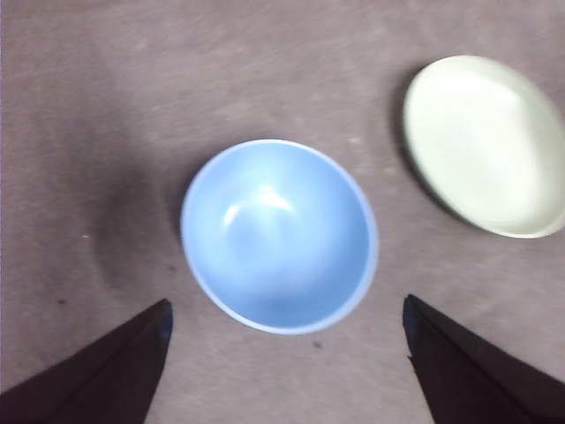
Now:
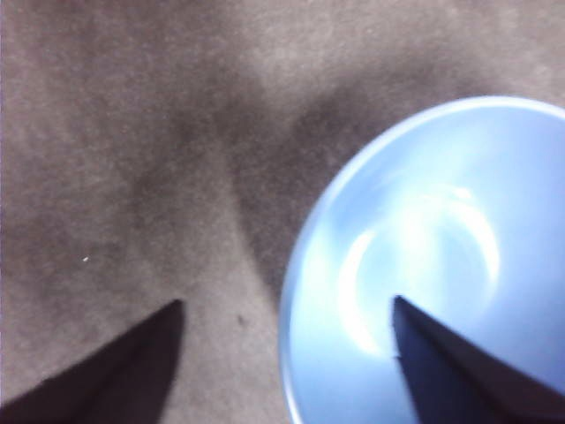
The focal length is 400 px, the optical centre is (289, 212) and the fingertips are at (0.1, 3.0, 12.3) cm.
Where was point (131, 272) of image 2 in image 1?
[110, 242]
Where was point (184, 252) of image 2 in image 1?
[137, 231]
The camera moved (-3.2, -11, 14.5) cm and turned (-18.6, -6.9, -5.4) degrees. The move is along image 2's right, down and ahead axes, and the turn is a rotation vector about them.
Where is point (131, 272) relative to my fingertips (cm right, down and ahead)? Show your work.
Match in image 1: (110, 242)
Lens distortion: small
Without the rotation = (110, 242) rotated by (18.6, 6.9, 5.4) degrees = (164, 97)
Shift in y = 97 - 272 = -175 px
Pixels from centre = 97 - 212 = -115 px
Depth = (focal length × move down - pixels from centre × move ahead) / shift = (400 × (-11) - (-115) × 14.5) / (-175) = (-4400 - (-1667.5)) / (-175) = -2732.5 / (-175) = 15.6 cm
Right of the camera = (x - centre x) × depth / focal length = (131 - 289) × 15.6 / 400 = -6.2 cm
Down from the camera = (y - centre y) × depth / focal length = (272 - 212) × 15.6 / 400 = 2.3 cm
Offset = (right, down, depth) - fingertips = (-6.2, 2.3, 15.6) - (0.1, 3.0, 12.3) = (-6.3, -0.7, 3.3) cm
Between the fingers? no
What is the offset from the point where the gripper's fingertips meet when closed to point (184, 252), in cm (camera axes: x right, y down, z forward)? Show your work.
Match in image 1: (137, 231)
Lens distortion: small
Without the rotation = (137, 231) rotated by (18.6, 6.9, 5.4) degrees = (190, 88)
Shift in y = 88 - 252 = -164 px
Pixels from centre = 88 - 212 = -124 px
Depth = (focal length × move down - pixels from centre × move ahead) / shift = (400 × (-11) - (-124) × 14.5) / (-164) = (-4400 - (-1798)) / (-164) = -2602 / (-164) = 15.9 cm
Right of the camera = (x - centre x) × depth / focal length = (184 - 289) × 15.9 / 400 = -4.2 cm
Down from the camera = (y - centre y) × depth / focal length = (252 - 212) × 15.9 / 400 = 1.6 cm
Offset = (right, down, depth) - fingertips = (-4.2, 1.6, 15.9) - (0.1, 3.0, 12.3) = (-4.3, -1.4, 3.6) cm
Between the fingers? no
